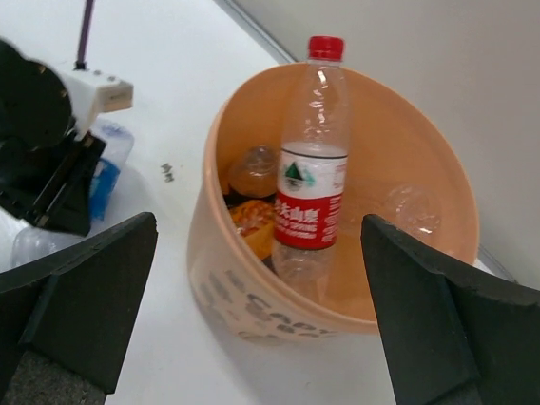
Query: Moving the blue label at x=106, y=172 horizontally to reach the bottle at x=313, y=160: right or left? Format: JSON
Result: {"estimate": "right"}
Query: Is the red label at x=306, y=221 skinnier than 3 cm? Format: JSON
Result: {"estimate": false}
Query: Picture-wise, does getting the bottle to the red label at x=306, y=221 require moving it down or up? Format: JSON
Result: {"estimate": "down"}
Query: Moving the blue label at x=106, y=172 toward the red label at x=306, y=221: is that a move to the left or to the right in this view? Format: JSON
Result: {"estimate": "right"}
